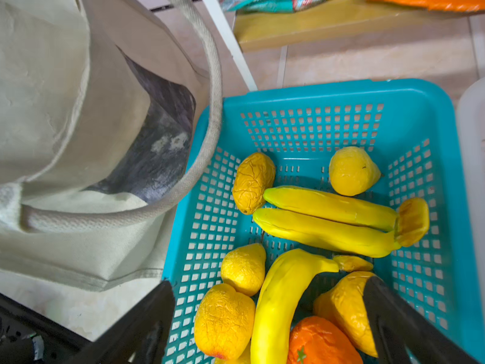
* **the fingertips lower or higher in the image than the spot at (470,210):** Lower.
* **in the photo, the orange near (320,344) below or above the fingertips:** Below.
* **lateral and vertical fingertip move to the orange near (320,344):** Right: 1.8 inches and down: 4.3 inches.
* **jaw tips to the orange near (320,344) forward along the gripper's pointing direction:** 1.2 inches.
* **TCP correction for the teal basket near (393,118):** Right: 5.3 inches and up: 1.5 inches.
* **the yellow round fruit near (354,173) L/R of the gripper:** Right.
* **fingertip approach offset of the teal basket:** 6.1 inches.
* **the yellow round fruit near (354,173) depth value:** 9.1 inches.
